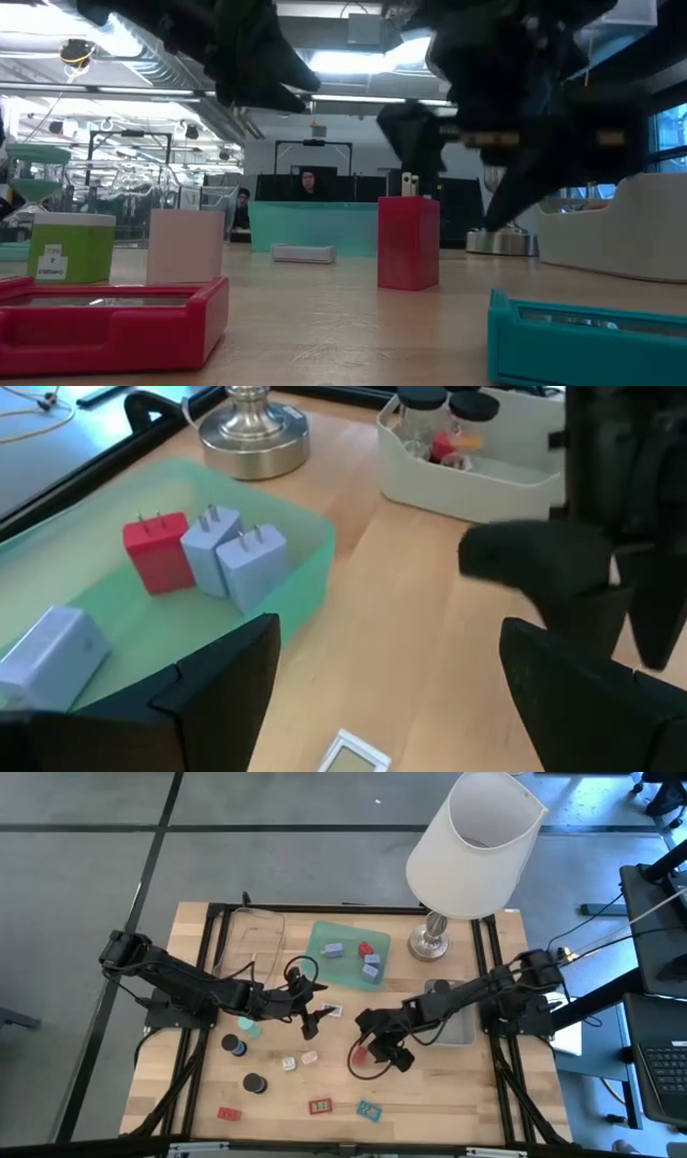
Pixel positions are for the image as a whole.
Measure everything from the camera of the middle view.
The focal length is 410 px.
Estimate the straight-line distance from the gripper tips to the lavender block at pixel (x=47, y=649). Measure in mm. 235
